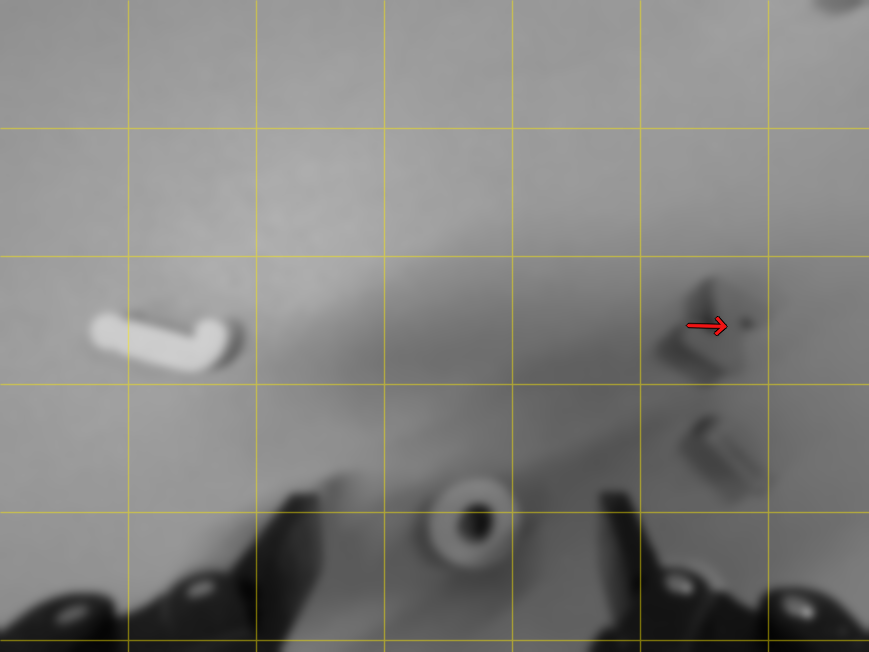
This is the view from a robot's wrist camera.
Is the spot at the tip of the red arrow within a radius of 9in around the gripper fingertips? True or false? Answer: True
